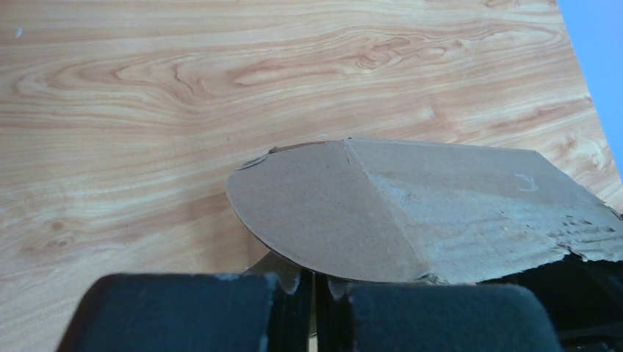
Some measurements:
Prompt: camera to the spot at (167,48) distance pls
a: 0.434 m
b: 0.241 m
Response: b

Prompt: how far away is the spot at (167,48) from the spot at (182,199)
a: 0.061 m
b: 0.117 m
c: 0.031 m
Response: b

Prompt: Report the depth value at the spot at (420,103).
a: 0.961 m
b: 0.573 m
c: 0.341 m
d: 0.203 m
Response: c

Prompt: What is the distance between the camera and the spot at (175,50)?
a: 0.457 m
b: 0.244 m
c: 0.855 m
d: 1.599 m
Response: b

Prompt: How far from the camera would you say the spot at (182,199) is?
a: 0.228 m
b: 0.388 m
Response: a

